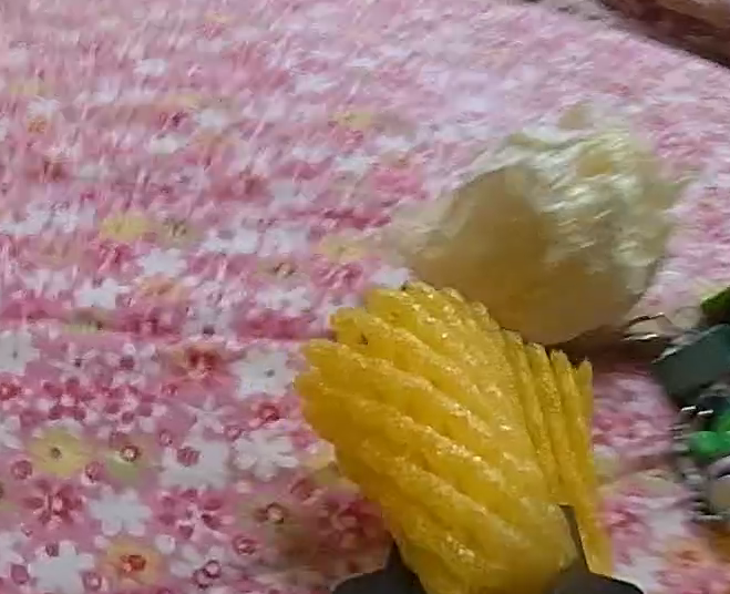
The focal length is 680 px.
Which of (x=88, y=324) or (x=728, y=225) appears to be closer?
(x=88, y=324)

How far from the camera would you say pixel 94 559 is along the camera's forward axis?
117 millimetres

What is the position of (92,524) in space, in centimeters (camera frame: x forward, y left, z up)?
(12.2, 5.5, -4.3)

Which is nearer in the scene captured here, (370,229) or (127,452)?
(127,452)

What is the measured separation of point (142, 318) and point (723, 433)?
145 millimetres

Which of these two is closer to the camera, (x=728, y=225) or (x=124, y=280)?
(x=124, y=280)

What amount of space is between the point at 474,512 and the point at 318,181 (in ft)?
0.44

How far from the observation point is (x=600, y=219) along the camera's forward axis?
14.0 cm

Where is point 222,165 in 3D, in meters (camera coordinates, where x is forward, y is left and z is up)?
(0.202, 0.044, 0.040)

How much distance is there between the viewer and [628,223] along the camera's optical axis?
0.482 ft

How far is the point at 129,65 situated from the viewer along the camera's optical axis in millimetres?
235

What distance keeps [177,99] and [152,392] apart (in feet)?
0.39

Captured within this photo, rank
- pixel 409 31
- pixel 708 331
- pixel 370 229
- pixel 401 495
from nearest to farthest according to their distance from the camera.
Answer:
pixel 401 495
pixel 708 331
pixel 370 229
pixel 409 31

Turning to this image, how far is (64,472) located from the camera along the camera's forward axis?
12.8 cm

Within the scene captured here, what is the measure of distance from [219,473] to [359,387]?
0.05 m

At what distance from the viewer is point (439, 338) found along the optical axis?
0.11 metres

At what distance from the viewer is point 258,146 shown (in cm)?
21.1

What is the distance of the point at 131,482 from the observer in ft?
0.42

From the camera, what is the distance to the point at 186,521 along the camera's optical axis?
4.97 inches

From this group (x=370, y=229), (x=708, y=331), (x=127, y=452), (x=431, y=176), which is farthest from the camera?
(x=431, y=176)

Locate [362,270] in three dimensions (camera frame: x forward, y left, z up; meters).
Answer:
(0.181, 0.001, 0.007)

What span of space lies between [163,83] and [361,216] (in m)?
0.10

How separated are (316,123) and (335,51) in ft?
0.18
